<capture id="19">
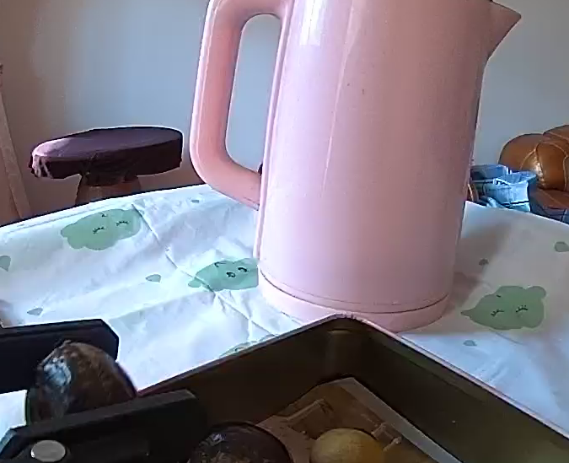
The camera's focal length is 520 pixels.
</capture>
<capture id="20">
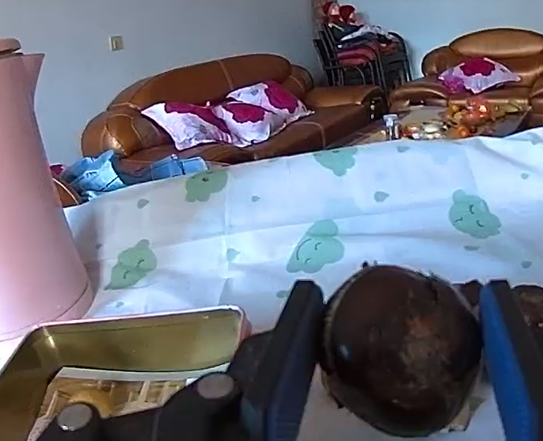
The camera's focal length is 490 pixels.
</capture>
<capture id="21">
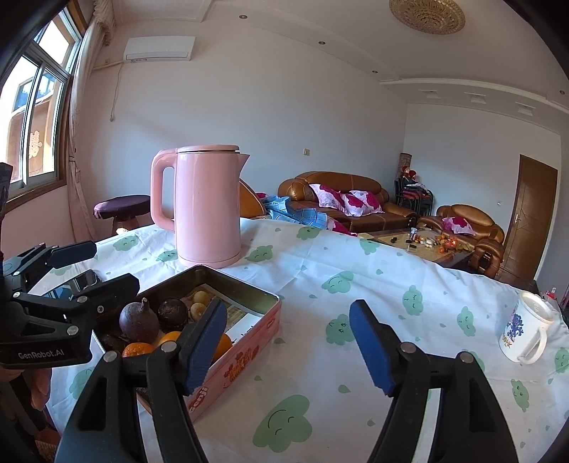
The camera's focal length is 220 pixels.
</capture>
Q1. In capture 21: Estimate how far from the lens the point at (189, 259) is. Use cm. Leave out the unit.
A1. 39.3

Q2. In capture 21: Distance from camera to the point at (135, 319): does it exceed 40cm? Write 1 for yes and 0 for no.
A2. 0

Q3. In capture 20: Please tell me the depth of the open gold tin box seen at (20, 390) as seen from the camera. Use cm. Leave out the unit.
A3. 25.3

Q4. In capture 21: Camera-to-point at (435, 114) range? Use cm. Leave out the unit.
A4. 306.8

